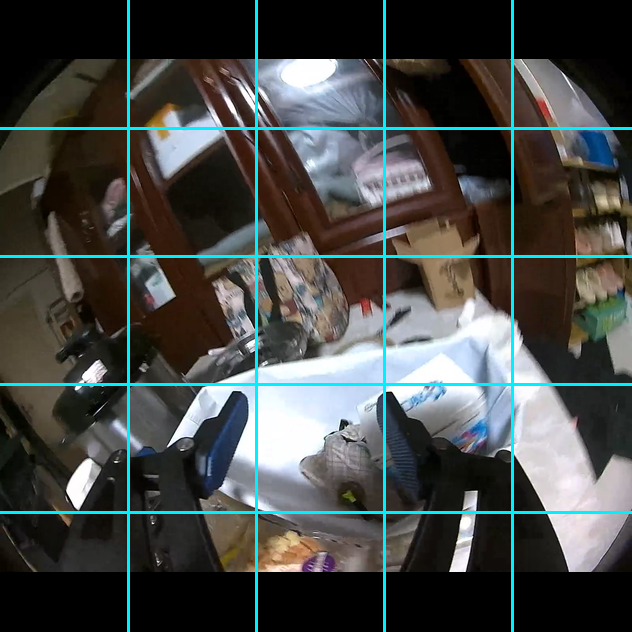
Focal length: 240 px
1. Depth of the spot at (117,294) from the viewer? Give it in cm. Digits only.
76.4
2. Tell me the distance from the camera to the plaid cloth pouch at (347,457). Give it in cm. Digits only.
18.2
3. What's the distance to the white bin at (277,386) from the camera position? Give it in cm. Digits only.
29.5
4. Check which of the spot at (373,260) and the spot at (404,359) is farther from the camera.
spot at (373,260)
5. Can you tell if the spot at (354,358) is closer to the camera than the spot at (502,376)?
no
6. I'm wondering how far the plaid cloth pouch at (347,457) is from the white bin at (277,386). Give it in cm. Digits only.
14.0
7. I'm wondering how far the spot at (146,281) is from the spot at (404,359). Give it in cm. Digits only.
95.8
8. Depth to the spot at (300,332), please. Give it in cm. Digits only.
43.2
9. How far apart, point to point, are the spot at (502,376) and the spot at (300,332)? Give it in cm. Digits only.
33.9
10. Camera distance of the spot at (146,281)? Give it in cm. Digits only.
77.8
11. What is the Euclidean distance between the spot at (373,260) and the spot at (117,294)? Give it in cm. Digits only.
98.3
